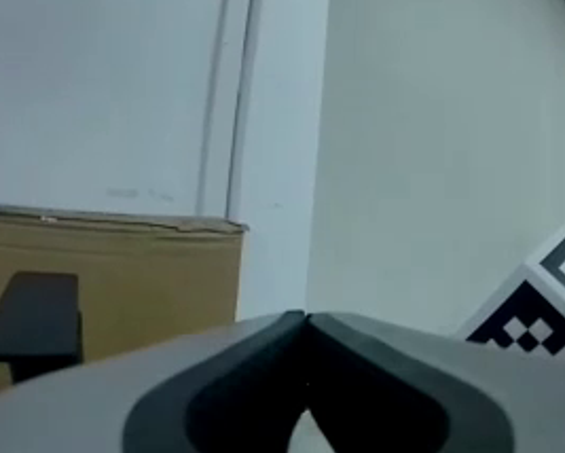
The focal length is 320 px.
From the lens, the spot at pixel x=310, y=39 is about 32 cm away.
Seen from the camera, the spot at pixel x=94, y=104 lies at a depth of 26 cm.
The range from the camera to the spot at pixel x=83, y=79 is 25 cm.
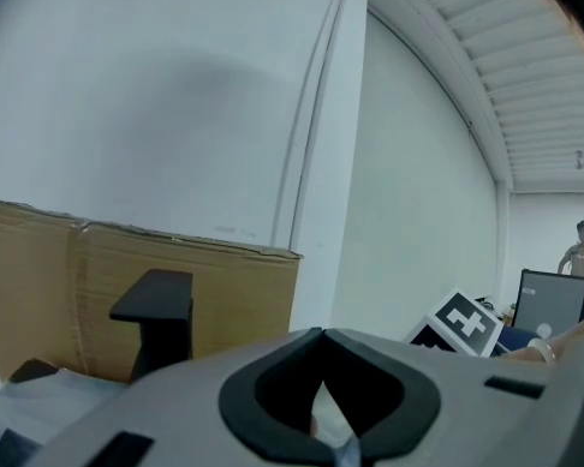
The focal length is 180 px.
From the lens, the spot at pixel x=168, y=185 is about 24 cm away.
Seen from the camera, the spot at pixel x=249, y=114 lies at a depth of 28 cm.
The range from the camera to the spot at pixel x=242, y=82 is 28 cm.
